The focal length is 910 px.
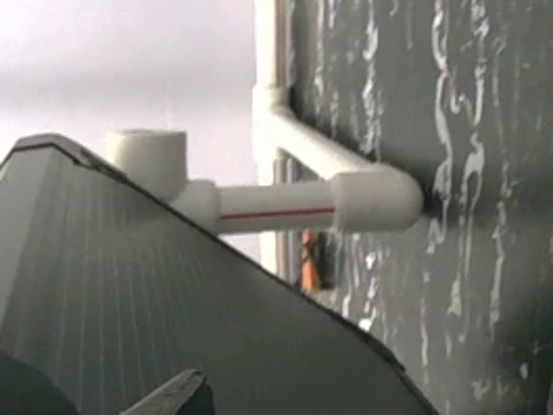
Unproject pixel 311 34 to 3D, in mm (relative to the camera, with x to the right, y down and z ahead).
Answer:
(32, -140, 748)

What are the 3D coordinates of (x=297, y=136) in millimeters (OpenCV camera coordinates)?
(19, -54, 707)

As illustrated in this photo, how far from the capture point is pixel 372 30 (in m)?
0.58

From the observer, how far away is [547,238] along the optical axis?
348 millimetres

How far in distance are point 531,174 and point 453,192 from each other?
0.287 ft

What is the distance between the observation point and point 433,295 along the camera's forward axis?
1.595 ft

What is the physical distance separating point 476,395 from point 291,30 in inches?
18.53

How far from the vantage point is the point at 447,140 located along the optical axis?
0.45 m

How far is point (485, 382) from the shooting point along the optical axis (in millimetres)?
420

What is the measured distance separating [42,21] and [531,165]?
1.875 ft

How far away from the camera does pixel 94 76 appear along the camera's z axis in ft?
2.76

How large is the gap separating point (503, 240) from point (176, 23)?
1.711ft

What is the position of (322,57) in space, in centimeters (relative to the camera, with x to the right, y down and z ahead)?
(3.8, -11.7, 71.8)

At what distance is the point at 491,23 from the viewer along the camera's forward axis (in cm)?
39.5

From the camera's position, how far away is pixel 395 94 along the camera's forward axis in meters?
0.54

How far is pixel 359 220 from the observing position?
1.576 ft
